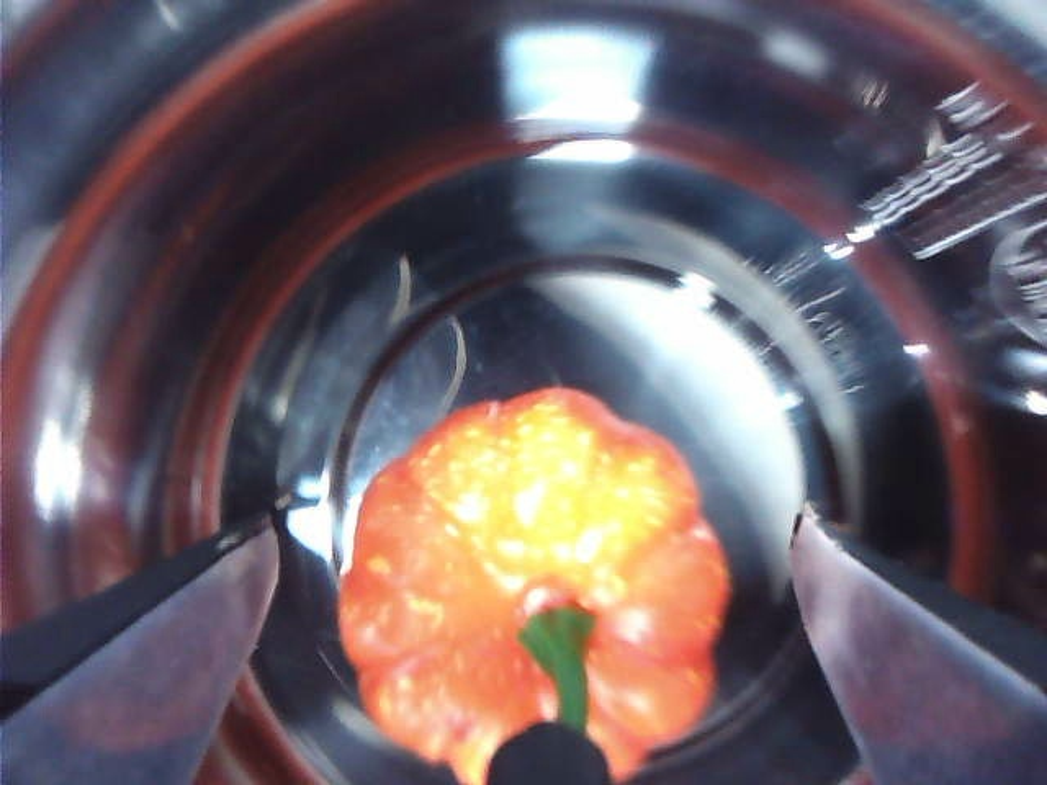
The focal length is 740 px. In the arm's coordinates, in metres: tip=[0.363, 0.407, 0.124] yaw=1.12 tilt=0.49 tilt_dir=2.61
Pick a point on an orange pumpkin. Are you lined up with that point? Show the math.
Orange pumpkin: at (534, 556)
Going straight down, the gripper lands at: (536, 532)
Offset right in the image ≈ 0.000 m
Offset up in the image ≈ -0.004 m
Image right, in the arm's axes = (cos(yaw), sin(yaw)) = (cos(1.12), sin(1.12)) = (0.436, 0.900)
Image up, in the arm's axes = (-sin(yaw), cos(yaw)) = (-0.900, 0.436)
Move = offset right × image right + offset up × image up = 0.000 × (0.436, 0.900) + (-0.004) × (-0.900, 0.436) = (0.004, -0.002) m
Target = tip + move = (0.363, 0.407) + (0.004, -0.002) = (0.367, 0.405) m
Length of the move = √(0.004² + (-0.002)²) = 0.004 m
Lined up (within 0.02 m)? 0.004 < 0.02, so yes
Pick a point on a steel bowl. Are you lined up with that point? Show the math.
Steel bowl: at (687, 195)
Going straight down, the gripper lands at: (536, 532)
Offset right in the image ≈ 0.041 m
Offset up in the image ≈ 0.083 m
Image right, in the arm's axes = (cos(yaw), sin(yaw)) = (cos(1.12), sin(1.12)) = (0.436, 0.900)
Image up, in the arm's axes = (-sin(yaw), cos(yaw)) = (-0.900, 0.436)
Move = offset right × image right + offset up × image up = 0.041 × (0.436, 0.900) + 0.083 × (-0.900, 0.436) = (-0.057, 0.073) m
Target = tip + move = (0.363, 0.407) + (-0.057, 0.073) = (0.306, 0.480) m
Length of the move = √((-0.057)² + 0.073²) = 0.093 m
Lined up (within 0.02 m)? 0.093 ≥ 0.02, so no
